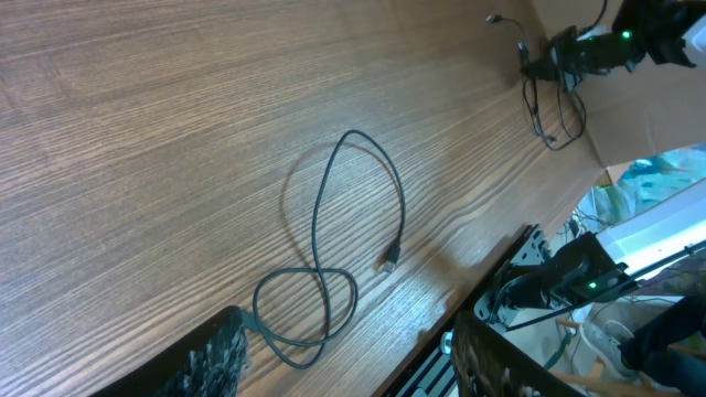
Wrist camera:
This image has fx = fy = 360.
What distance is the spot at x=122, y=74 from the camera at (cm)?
roughly 32.6 cm

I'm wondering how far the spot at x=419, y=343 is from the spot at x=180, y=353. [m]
roughly 0.439 m

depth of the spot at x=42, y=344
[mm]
roughly 263 mm

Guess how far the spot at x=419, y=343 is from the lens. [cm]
roughly 45.8 cm

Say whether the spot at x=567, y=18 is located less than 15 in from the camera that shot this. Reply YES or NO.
NO

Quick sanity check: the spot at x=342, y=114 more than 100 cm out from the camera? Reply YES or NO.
NO

